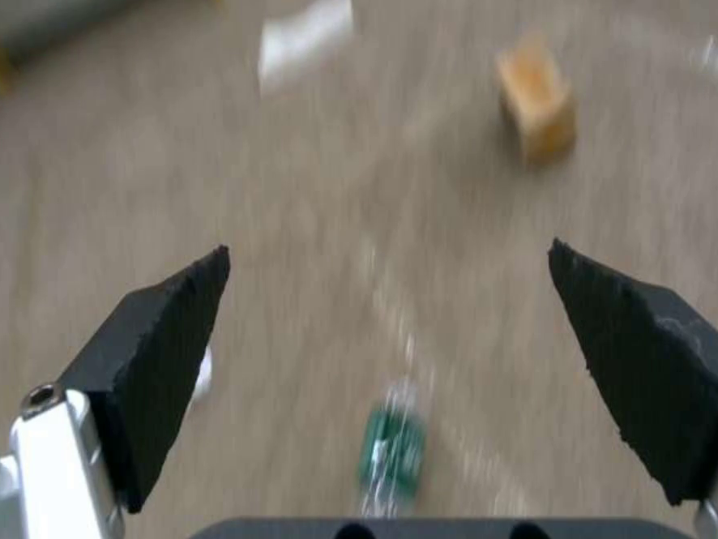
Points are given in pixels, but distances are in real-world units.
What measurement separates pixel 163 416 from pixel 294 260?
50.3cm

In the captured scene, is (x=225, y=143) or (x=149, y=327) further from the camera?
(x=225, y=143)

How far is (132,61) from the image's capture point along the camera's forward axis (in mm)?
1037

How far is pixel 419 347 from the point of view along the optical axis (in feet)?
1.570

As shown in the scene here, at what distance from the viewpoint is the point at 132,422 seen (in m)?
0.075

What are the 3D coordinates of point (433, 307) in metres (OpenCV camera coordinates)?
(0.093, 0.036, 0.499)

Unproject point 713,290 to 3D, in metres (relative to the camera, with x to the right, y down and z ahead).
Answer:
(0.392, 0.017, 0.433)

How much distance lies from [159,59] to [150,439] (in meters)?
1.122

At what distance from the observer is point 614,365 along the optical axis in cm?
9.6

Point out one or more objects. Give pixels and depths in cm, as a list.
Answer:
- bottle (392,452): 37.8 cm
- white tissue (307,35): 89.1 cm
- brown carton (538,108): 53.9 cm

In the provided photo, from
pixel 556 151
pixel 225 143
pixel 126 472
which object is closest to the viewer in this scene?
pixel 126 472

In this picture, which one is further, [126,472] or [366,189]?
[366,189]

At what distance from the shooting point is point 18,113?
1.036m

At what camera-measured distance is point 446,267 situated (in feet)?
1.717

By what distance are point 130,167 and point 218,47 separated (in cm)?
32.5

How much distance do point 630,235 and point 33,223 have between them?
3.354ft

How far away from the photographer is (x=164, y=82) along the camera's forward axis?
0.936 metres

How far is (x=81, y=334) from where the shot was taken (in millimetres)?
607
